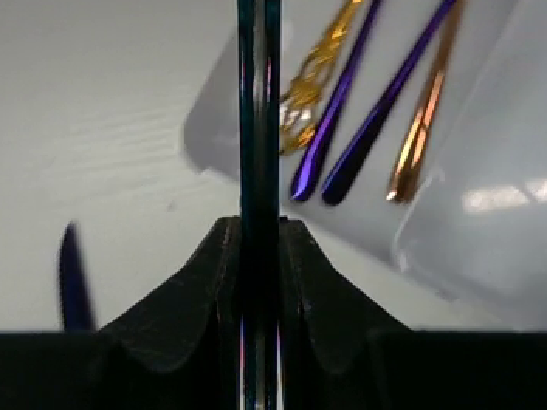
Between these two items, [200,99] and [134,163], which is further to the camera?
[134,163]

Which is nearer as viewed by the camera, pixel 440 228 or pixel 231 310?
pixel 231 310

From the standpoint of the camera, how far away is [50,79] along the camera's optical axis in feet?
1.029

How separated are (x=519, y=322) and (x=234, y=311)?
0.186m

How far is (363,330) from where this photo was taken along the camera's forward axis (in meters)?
0.081

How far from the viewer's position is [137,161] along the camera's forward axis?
30.4cm

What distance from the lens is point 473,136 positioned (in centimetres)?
26.6

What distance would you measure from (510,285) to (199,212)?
0.472ft

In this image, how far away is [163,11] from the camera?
0.981 ft

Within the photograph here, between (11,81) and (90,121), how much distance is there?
53mm

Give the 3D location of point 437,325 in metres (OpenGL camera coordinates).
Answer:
(0.072, -0.053, -0.276)

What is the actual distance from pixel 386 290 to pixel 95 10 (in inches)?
7.93

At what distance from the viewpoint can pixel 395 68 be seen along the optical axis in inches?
10.72

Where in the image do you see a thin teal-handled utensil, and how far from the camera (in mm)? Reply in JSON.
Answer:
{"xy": [261, 58], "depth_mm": 125}

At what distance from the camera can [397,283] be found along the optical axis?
279 millimetres

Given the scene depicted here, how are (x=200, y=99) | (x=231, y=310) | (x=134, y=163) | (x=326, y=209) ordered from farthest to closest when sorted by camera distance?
1. (x=134, y=163)
2. (x=326, y=209)
3. (x=200, y=99)
4. (x=231, y=310)

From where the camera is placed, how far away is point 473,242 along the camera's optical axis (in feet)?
0.879

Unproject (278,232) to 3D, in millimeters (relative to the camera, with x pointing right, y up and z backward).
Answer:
(1, -6, -129)
